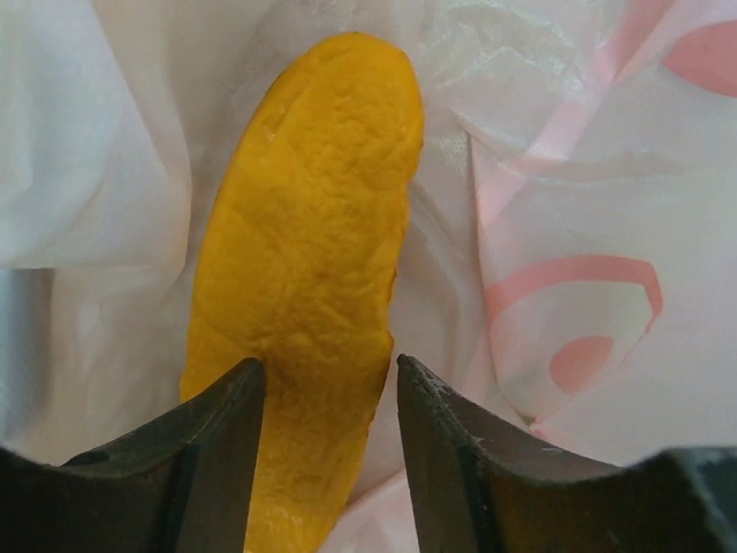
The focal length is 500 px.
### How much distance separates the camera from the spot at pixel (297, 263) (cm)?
The spot at pixel (297, 263) is at a depth of 12.9 centimetres.

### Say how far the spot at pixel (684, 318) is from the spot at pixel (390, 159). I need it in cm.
Measured in 3D, the distance from the spot at pixel (684, 318) to the spot at pixel (390, 159) is 12.5 centimetres.

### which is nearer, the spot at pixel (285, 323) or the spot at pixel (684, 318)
Between the spot at pixel (285, 323) and the spot at pixel (684, 318), the one more in the foreground is the spot at pixel (285, 323).

